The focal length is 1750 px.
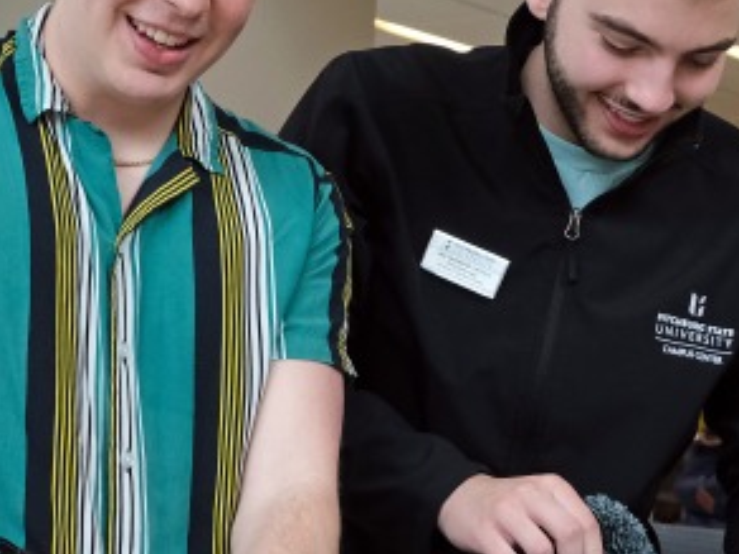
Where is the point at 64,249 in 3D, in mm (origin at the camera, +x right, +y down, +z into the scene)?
(-226, -20, 1284)

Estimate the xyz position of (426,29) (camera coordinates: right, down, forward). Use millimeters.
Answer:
(322, -1399, 9842)

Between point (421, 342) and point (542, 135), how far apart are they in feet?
0.82

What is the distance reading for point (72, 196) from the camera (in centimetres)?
131

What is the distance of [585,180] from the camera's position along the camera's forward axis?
1832mm

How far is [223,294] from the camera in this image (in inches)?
53.8

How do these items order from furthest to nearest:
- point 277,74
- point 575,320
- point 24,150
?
point 277,74 → point 575,320 → point 24,150

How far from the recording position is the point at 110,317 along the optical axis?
1.30m

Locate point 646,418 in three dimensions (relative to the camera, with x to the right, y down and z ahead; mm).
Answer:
(278, 142, 1795)

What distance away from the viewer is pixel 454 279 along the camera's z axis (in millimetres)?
1790

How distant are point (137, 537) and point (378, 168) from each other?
0.64 meters

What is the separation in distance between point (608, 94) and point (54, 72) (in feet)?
1.87

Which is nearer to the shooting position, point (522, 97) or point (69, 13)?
point (69, 13)

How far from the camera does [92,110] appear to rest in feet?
4.42

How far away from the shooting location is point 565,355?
177 cm

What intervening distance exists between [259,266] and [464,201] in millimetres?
467

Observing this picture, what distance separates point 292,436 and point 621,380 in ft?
1.64

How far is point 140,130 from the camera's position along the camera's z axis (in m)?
1.38

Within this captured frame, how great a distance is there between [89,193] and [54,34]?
0.14m

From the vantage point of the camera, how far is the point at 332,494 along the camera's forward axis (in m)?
1.41

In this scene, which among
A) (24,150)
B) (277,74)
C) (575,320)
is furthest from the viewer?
(277,74)

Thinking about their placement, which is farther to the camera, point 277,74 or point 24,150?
point 277,74

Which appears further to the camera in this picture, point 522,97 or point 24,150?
point 522,97
